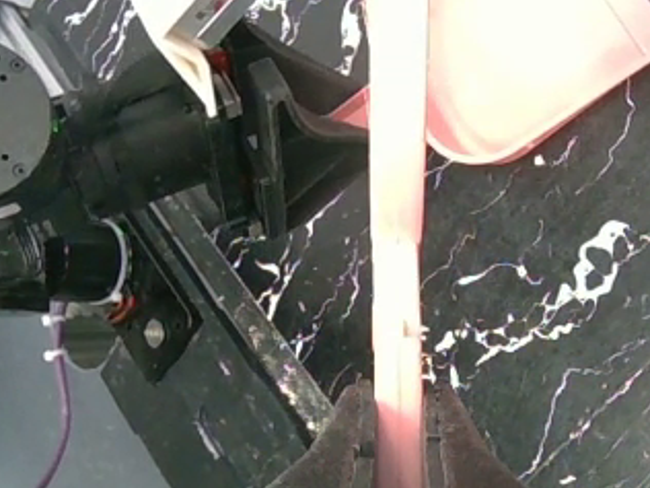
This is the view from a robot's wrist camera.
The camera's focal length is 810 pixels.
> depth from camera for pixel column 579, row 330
0.392m
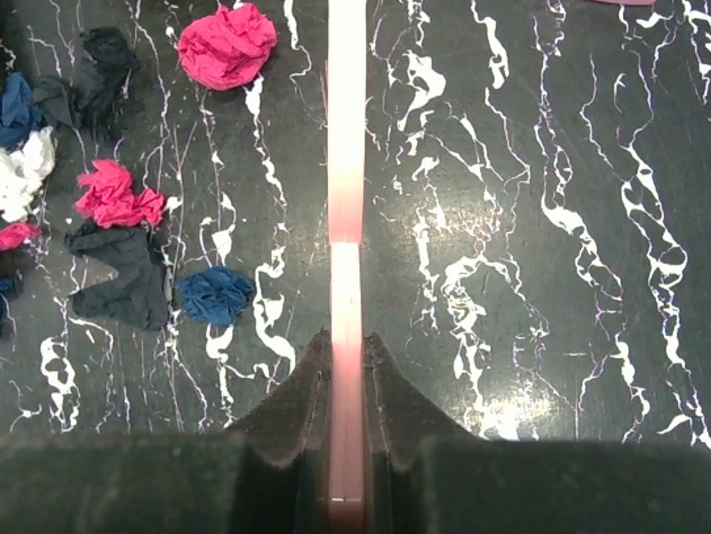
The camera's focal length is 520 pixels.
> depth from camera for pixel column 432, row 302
0.365m
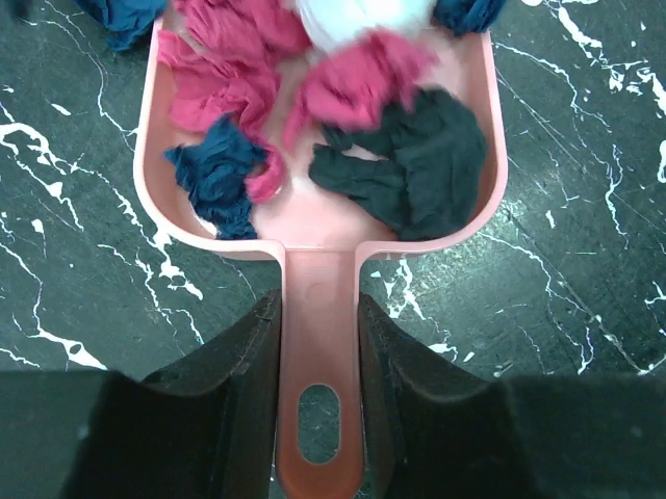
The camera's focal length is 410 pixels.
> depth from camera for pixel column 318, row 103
0.163m
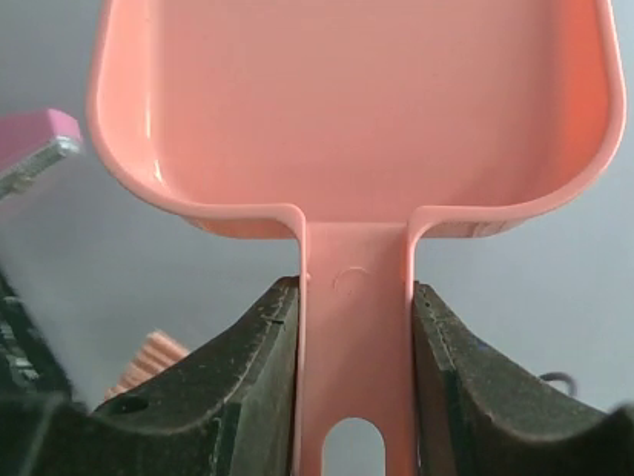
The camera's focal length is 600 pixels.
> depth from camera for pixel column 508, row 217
0.136m
